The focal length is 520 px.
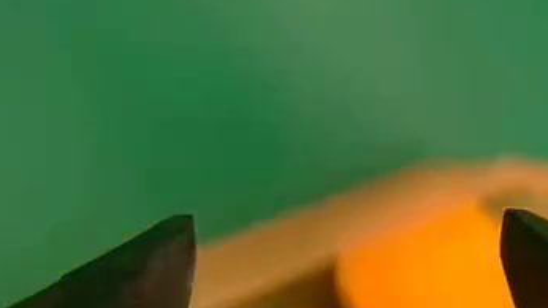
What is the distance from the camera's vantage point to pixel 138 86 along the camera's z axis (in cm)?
20.4

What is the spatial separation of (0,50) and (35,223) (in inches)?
2.68

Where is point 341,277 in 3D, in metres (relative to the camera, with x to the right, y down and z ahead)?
(0.023, 0.042, 0.177)

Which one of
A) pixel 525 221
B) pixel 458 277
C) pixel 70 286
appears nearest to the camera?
pixel 70 286

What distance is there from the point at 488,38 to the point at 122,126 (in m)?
0.151

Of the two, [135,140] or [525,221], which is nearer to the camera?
[525,221]

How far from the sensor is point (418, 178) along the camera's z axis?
209 mm

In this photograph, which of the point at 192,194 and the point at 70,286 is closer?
the point at 70,286

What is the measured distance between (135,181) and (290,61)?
3.07 inches

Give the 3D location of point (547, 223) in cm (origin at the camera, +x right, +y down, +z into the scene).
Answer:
(5.1, 1.3, 9.4)

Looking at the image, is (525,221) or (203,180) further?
(203,180)

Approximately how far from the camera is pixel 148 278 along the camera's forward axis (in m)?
0.081

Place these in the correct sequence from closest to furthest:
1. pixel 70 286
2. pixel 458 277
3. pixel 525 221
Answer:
pixel 70 286 < pixel 525 221 < pixel 458 277

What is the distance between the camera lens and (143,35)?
0.201 metres

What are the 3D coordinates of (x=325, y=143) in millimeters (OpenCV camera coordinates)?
(21, -4, 209)

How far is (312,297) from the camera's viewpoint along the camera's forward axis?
0.622 feet

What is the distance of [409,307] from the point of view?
0.557 feet

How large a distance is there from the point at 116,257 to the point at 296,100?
0.133 meters

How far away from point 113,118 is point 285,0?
81mm

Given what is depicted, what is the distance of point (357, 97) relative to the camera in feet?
0.680

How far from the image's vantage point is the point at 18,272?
0.212 metres

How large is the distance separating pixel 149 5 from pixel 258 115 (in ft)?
0.193

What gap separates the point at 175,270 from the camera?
0.298 feet
